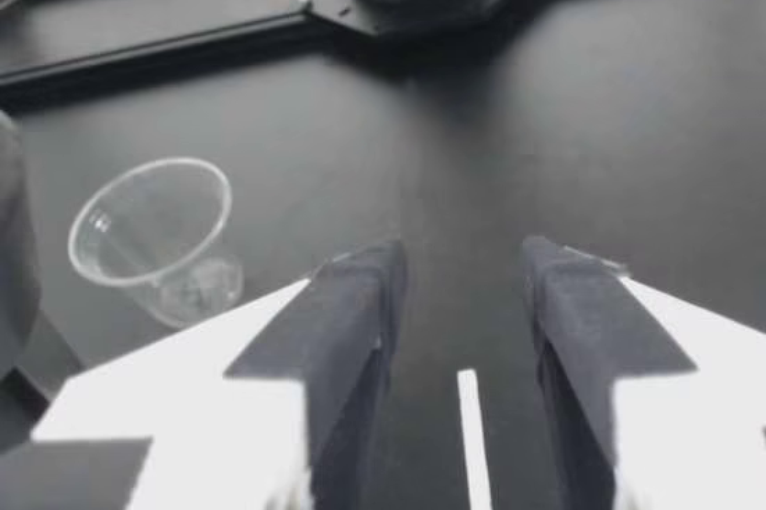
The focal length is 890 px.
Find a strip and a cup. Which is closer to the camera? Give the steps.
Strip: pixel (474, 457), depth ≈ 43.7 cm
Cup: pixel (152, 234), depth ≈ 54.2 cm
Depths: 43.7 < 54.2
Closer: strip
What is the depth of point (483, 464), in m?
0.434
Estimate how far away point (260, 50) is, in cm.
67.7
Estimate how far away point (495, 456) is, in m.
0.436
